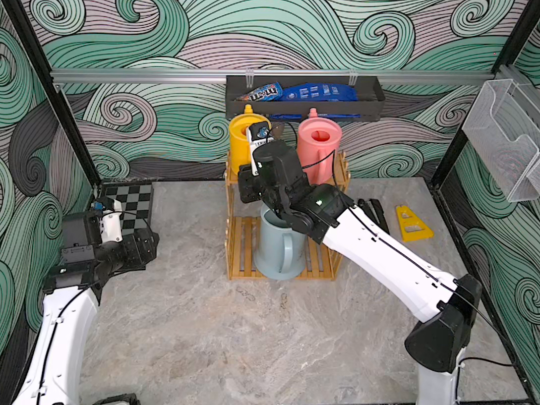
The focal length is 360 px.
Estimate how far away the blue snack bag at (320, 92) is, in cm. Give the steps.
Opposite edges: (283, 92), (358, 92)
Actual size ≈ 19.9 cm
Size in the image = 358 − 283 = 75 px
Depth = focal length × actual size ÷ size in the image = 360 × 19.9 ÷ 75 = 95.5 cm
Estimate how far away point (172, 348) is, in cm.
87.2
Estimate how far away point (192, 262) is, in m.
1.02
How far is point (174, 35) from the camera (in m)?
0.91
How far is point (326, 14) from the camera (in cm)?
86.9
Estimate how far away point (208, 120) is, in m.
1.11
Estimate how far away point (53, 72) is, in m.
0.96
